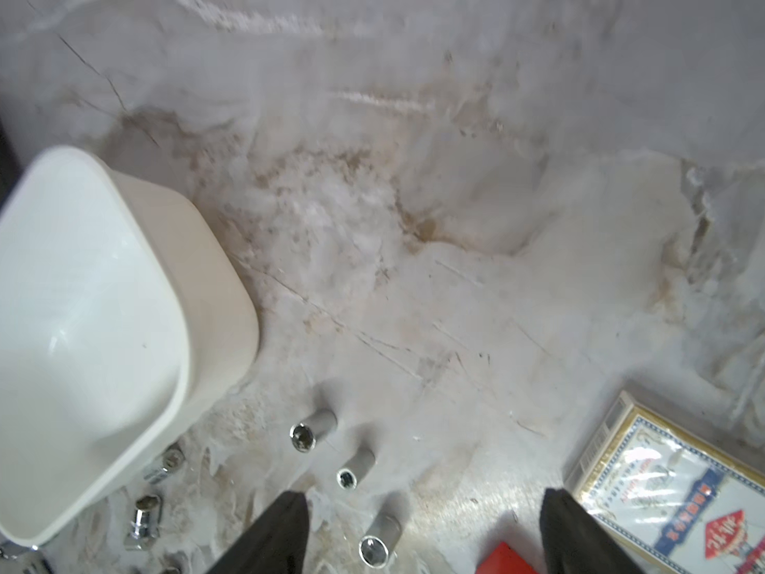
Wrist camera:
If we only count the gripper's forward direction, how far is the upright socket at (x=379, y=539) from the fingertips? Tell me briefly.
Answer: Around 64 mm to go.
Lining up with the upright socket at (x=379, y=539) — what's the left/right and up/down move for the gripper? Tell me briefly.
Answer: Shift 28 mm to the left and 115 mm down.
